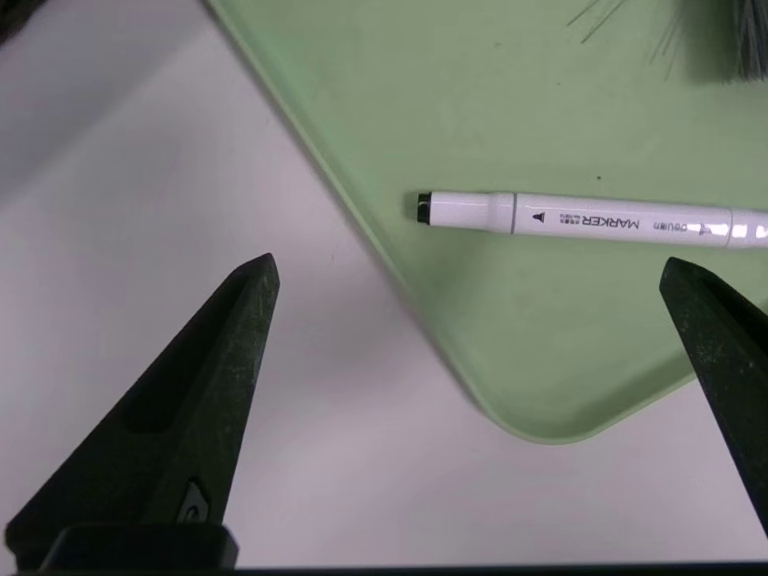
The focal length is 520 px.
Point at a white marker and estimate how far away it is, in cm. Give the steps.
Position in the image: (621, 220)
Edges: (621, 240), (624, 200)
Span in pixels = √((624 - 621)² + (240 - 200)²) = 40 px
True span ≈ 1.5 cm
Depth = focal length · true span / span in pixels = 520 · 1.5 / 40 = 19.5 cm
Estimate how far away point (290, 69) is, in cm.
20.6
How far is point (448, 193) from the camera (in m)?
0.208
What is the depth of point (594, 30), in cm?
19.4
